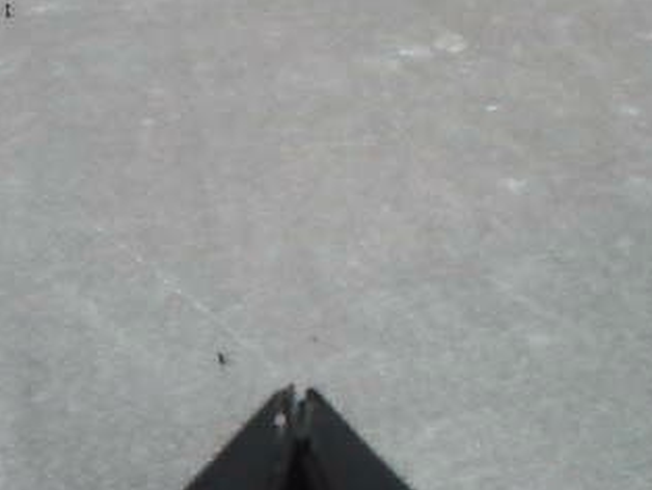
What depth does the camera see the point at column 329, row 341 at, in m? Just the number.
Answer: 0.284
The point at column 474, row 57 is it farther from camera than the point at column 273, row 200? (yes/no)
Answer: Yes.
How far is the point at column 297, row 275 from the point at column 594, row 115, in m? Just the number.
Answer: 0.157
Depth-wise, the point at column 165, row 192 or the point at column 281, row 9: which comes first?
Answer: point at column 165, row 192
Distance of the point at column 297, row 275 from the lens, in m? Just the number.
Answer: 0.307
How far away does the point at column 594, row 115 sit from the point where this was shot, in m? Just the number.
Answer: 0.388
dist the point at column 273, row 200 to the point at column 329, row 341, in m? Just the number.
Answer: 0.074
